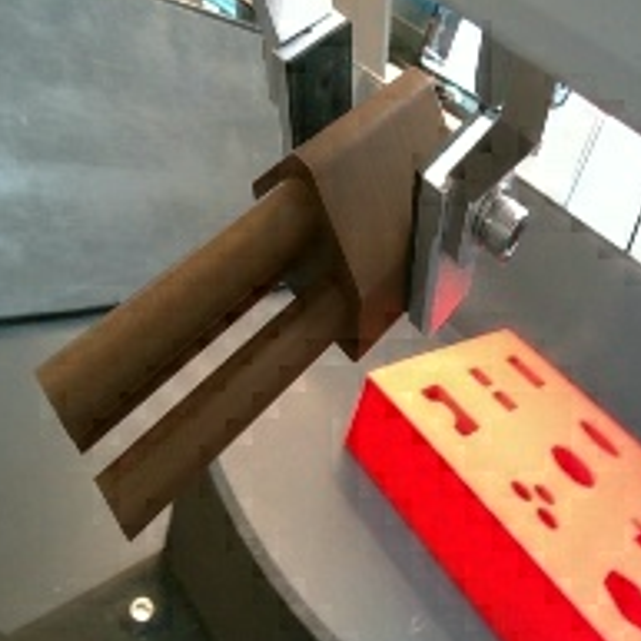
In this image, the depth of the spot at pixel <1, 270> is roughly 34cm.
Of the pair the spot at pixel <240, 552> and the spot at pixel <393, 220>, the one farther out is the spot at pixel <240, 552>.
The real-world distance between the spot at pixel <114, 134> and the spot at pixel <496, 151> is approximately 37cm.
The z-distance from the camera to the spot at pixel <307, 469> is 35cm.
The distance from the camera to the spot at pixel <217, 24> is 51cm.
For the spot at pixel <496, 151> versus the spot at pixel <114, 134>, closer to the camera is the spot at pixel <496, 151>.
A straight line from the spot at pixel <240, 552> to the spot at pixel <393, 220> would be 15cm long.
